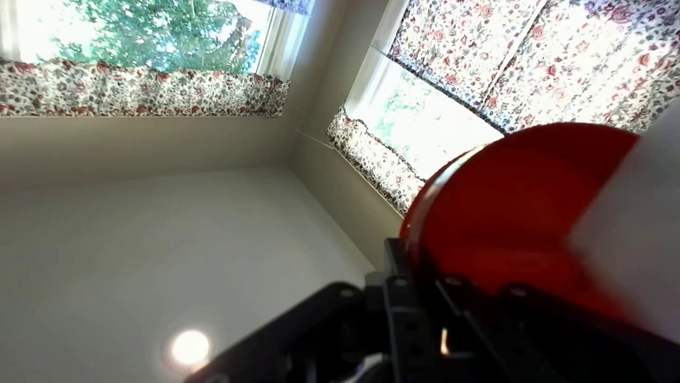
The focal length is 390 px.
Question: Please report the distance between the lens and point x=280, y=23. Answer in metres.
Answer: 2.13 metres

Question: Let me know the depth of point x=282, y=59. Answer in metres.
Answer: 2.28 metres

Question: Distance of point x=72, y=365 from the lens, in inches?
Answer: 55 inches

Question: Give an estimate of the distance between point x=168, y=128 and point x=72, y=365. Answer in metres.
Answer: 1.20 metres

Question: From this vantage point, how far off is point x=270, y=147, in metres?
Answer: 2.71 metres

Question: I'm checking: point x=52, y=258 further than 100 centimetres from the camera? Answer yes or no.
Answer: yes

